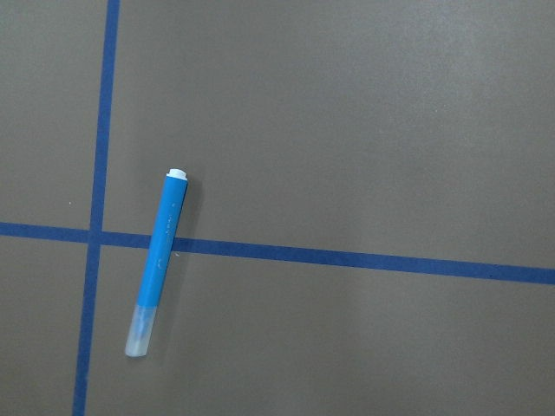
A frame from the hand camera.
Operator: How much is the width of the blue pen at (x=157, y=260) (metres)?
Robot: Something like 0.015 metres.
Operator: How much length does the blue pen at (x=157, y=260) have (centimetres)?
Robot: around 13.5 centimetres
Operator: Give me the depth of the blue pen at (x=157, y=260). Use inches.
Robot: The blue pen at (x=157, y=260) sits about 11.0 inches away.
